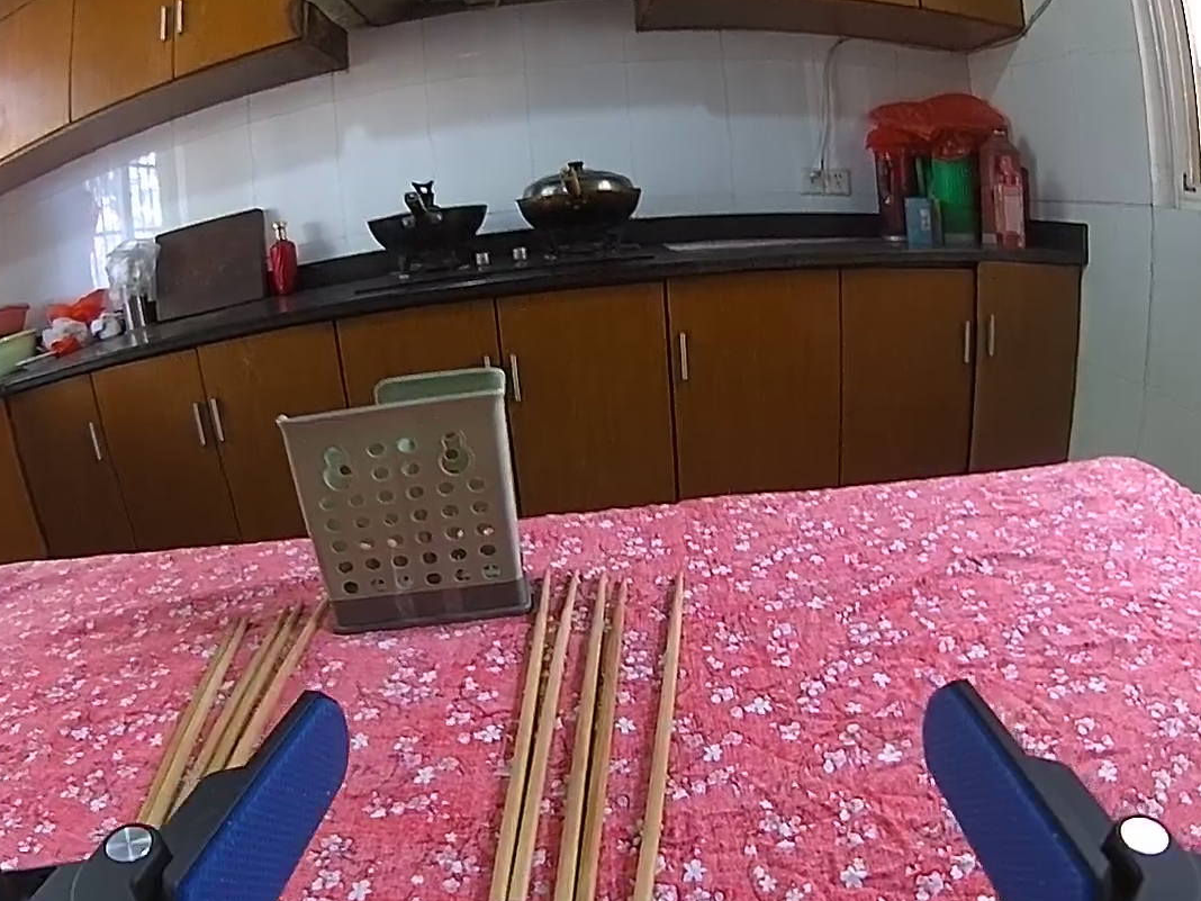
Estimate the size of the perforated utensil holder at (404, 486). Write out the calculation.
True size ≈ 15.6 cm
Edges: (388, 380), (418, 623)
Size in the image = √((418 - 388)² + (623 - 380)²) = 245 px
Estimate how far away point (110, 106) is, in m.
1.320
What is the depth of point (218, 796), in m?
0.075
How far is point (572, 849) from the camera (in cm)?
24.8
